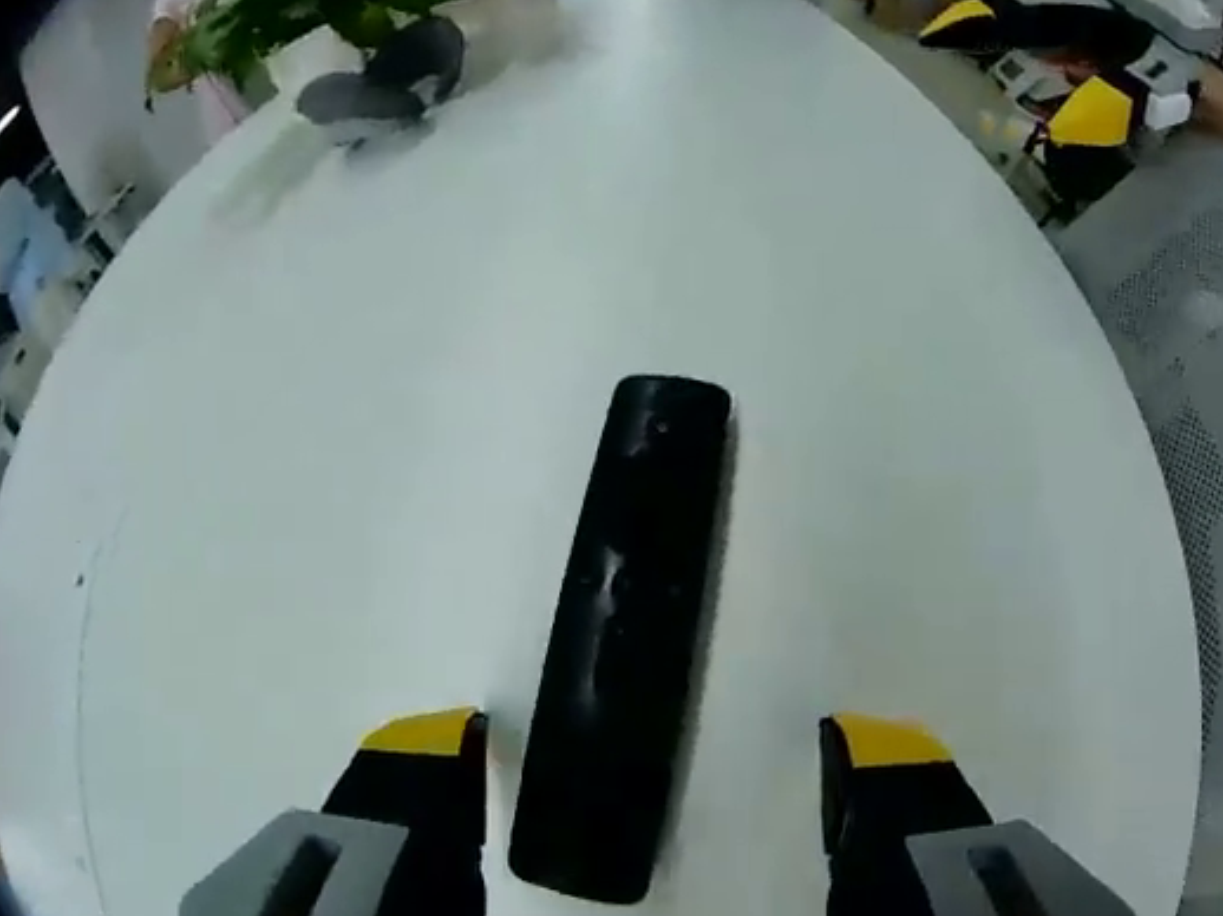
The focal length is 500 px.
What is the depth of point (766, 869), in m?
0.104
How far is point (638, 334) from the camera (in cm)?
18.5
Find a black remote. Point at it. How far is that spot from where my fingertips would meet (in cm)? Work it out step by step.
Where the fingertips would meet: pixel (650, 659), depth ~ 12.4 cm
Black remote: pixel (612, 704), depth ~ 11.6 cm
Forward = object depth - fingertip depth = 11.6 - 12.4 = -0.8 cm
Right of the fingertips ~ -1.0 cm
Down from the fingertips ~ 0.9 cm
Distance = sqrt(forward**2 + right**2 + down**2) = sqrt((-0.8)**2 + (-1.0)**2 + 0.9**2) = 1.6 cm
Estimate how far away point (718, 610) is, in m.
0.140
